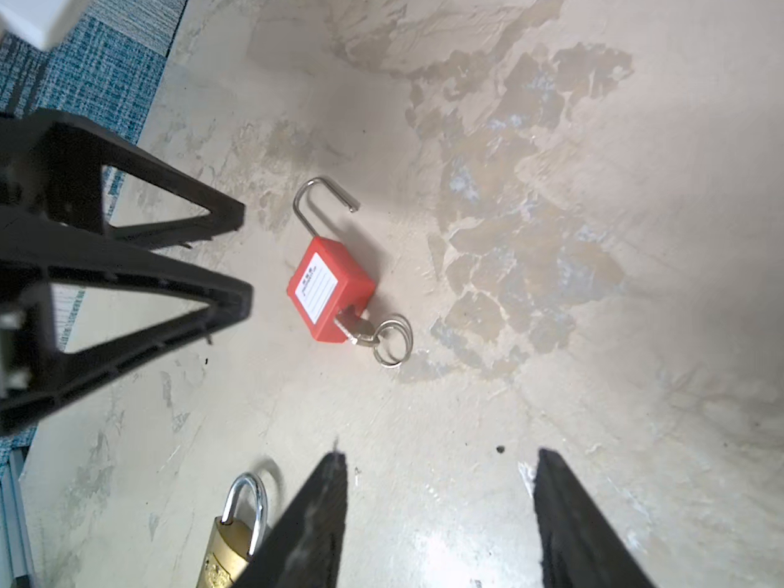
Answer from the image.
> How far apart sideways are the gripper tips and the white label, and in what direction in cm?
6.6 left
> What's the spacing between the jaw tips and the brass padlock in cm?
21.4
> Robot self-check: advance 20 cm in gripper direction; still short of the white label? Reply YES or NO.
NO
